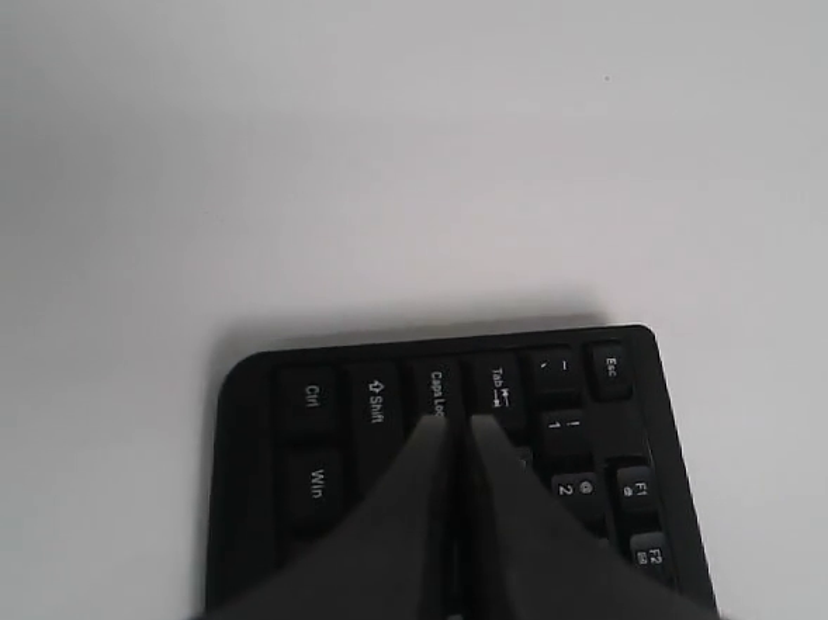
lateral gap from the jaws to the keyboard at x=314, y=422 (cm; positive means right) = -4.0
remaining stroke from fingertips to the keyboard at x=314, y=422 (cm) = 7.5
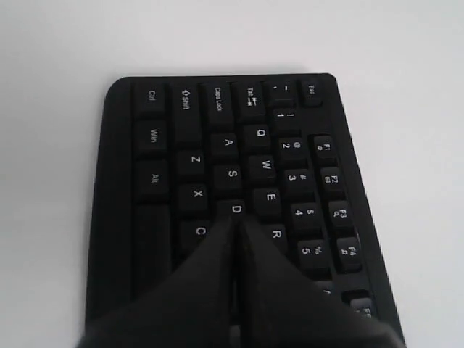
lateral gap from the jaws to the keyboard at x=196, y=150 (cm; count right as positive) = -2.0
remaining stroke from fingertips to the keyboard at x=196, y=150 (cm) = 7.9
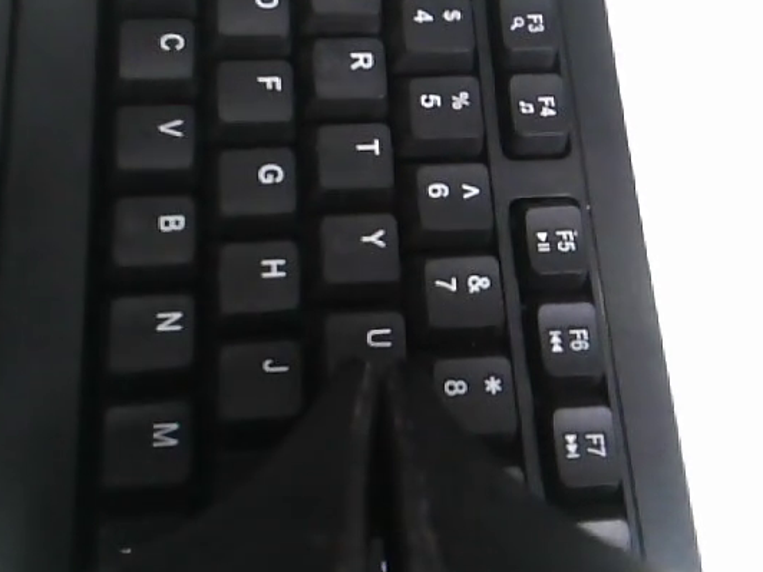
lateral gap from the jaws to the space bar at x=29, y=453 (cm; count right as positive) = -5.9
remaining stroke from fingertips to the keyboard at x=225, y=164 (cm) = 3.2
